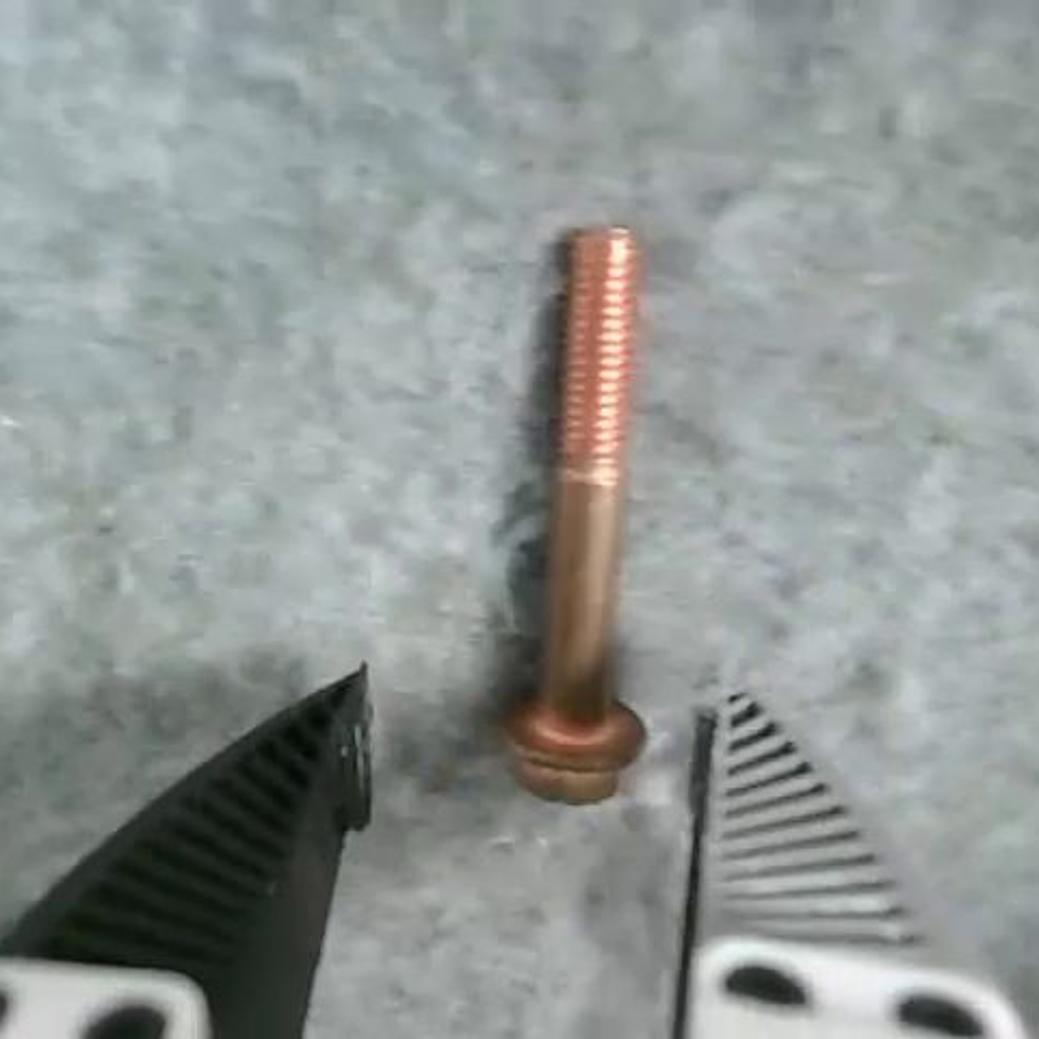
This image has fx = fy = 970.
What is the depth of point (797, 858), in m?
0.08
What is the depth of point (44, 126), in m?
0.12
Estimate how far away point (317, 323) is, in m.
0.12
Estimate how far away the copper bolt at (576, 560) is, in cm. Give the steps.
Real size ≈ 7.6 cm
Edges: (576, 230), (576, 801)
Size in pixels = 801 - 230 = 571 px
Distance = focal length * real size / size in pixels = 970 * 7.6 / 571 = 12.9 cm
